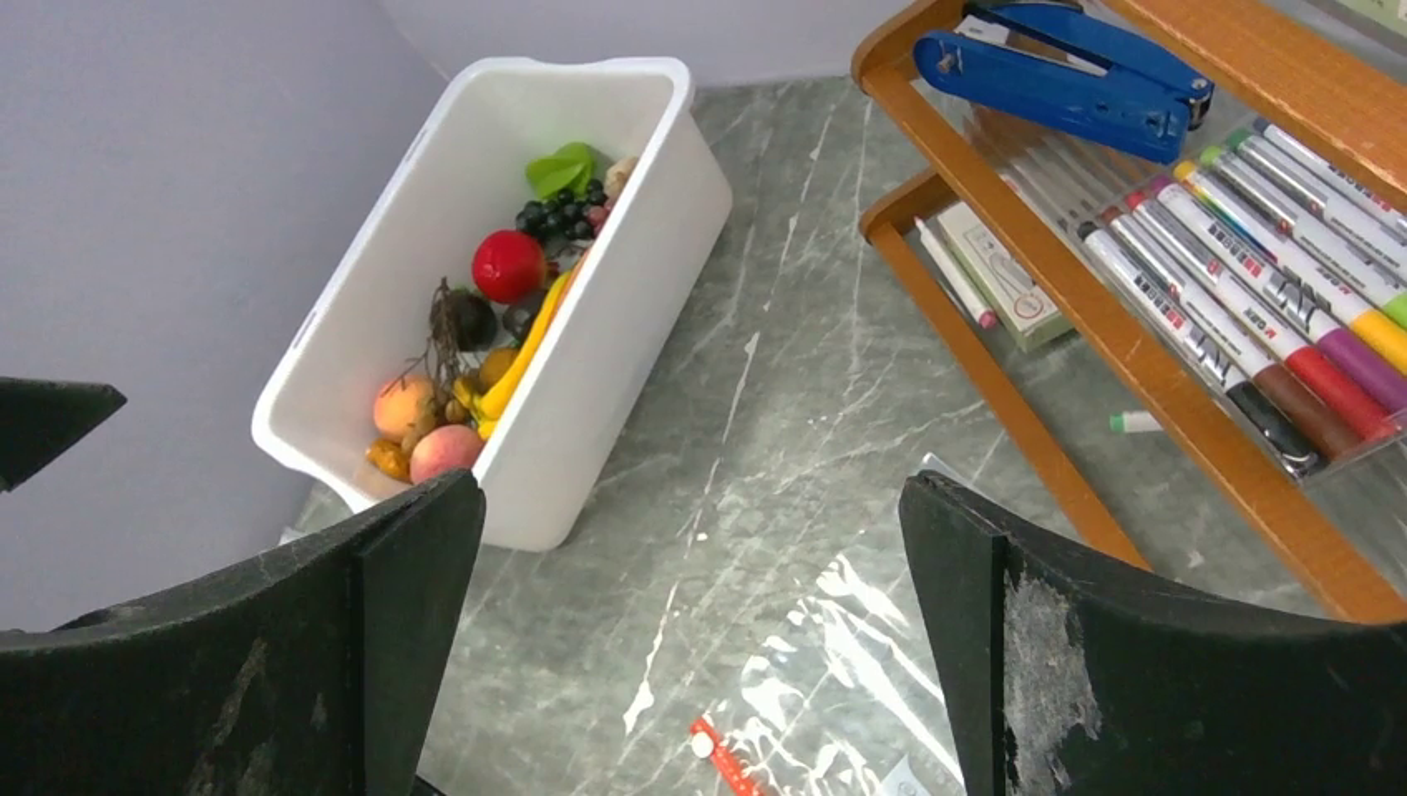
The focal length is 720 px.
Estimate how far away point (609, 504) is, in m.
0.612
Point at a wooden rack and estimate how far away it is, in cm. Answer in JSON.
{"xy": [1286, 73], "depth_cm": 19.5}
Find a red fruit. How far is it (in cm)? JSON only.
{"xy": [510, 264], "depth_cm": 69.8}
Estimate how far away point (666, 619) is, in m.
0.546
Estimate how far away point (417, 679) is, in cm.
11.6
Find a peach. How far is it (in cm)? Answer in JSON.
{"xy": [402, 393], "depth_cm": 68.7}
